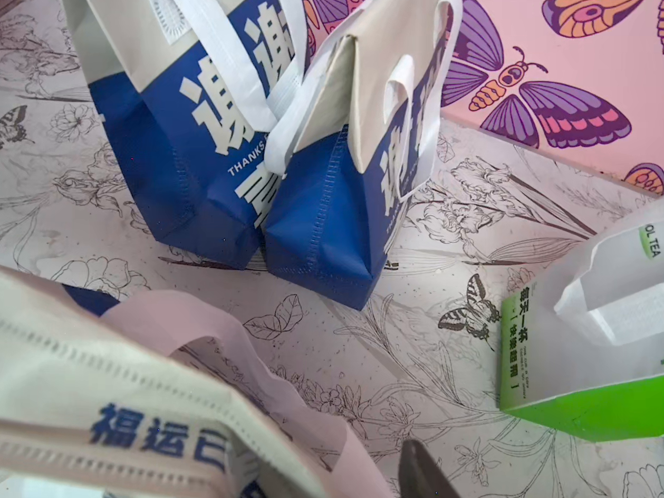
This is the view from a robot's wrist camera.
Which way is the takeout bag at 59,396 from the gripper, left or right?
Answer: Left, I think.
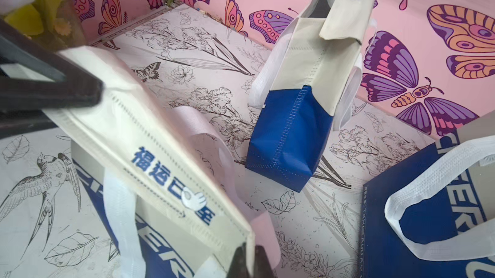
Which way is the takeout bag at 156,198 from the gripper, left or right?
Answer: Left, I think.
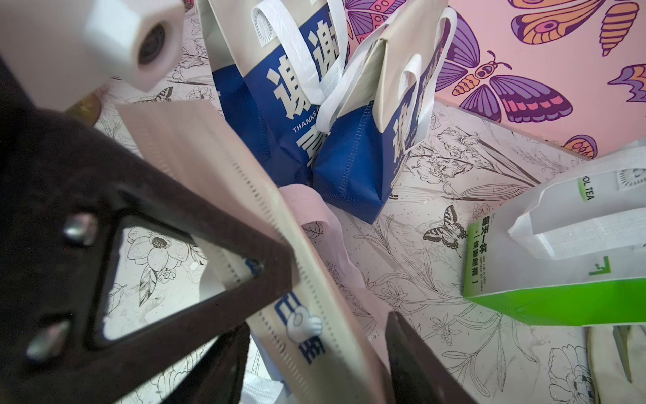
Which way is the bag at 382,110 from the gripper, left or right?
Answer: Right, I think.
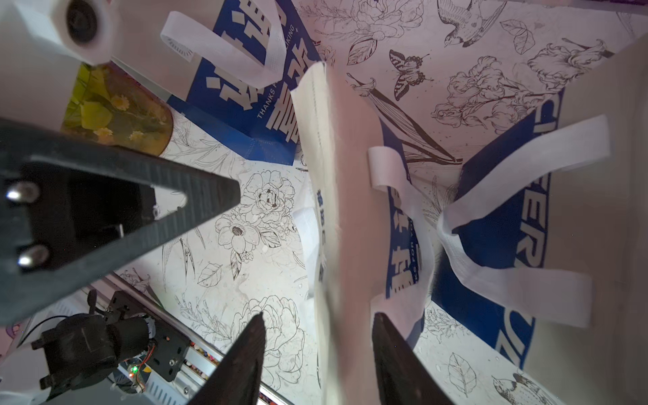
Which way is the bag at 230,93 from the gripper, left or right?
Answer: Left, I think.
